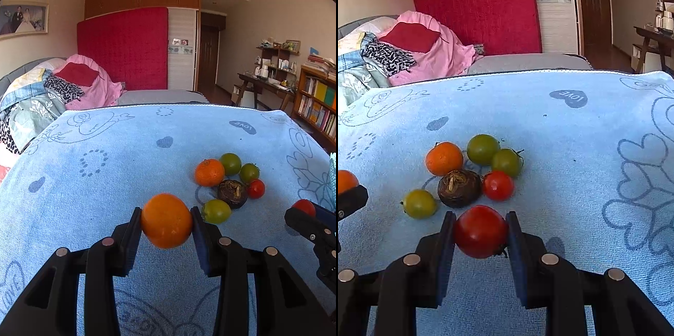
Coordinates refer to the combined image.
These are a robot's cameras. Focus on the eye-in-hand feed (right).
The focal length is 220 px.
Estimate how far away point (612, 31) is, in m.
3.789
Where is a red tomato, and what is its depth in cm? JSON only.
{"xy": [480, 231], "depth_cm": 10.5}
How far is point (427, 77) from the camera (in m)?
1.311
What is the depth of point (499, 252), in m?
0.107
